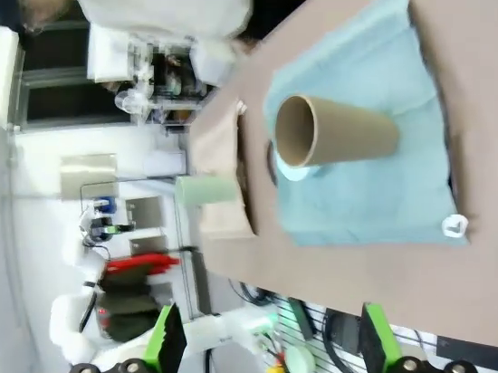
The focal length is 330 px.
### what's the camera-frame offset from the pale green tumbler at [201, 188] to the tan tumbler at [320, 131] (left/right, up/down, forward/back)?
right 23.1cm, up 1.2cm, back 52.8cm

### Would the tan tumbler at [320, 131] be narrow enough for fingers opened to 13cm?
yes

